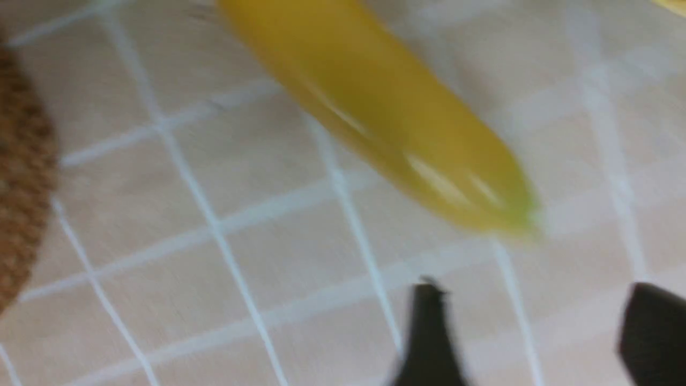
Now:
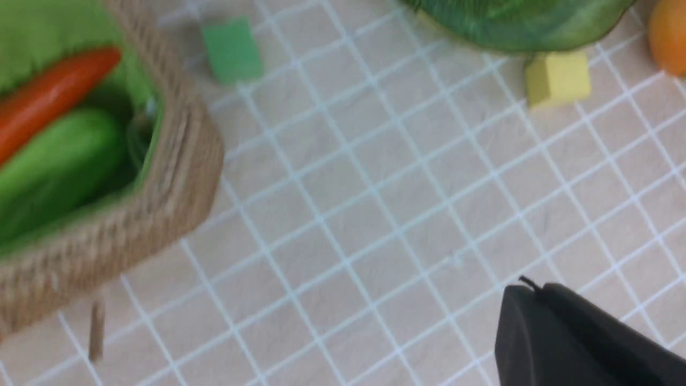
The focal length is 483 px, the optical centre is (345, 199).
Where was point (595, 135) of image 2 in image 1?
out of view
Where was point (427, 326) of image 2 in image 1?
out of view
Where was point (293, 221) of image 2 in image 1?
[200, 313]
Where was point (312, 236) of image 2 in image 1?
[233, 342]
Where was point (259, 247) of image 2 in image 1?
[130, 350]
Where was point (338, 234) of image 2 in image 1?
[286, 345]
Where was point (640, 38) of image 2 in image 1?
out of view
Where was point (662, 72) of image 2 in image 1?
out of view
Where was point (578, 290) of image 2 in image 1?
out of view
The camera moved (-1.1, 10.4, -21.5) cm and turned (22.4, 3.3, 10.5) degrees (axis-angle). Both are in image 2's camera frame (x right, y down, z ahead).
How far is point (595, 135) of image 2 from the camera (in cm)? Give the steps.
Match in image 1: out of view, so can't triangulate
Depth by eye ≈ 40.8 cm
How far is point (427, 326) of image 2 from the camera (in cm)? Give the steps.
Match in image 1: out of view, so can't triangulate
Depth by eye ≈ 36.7 cm
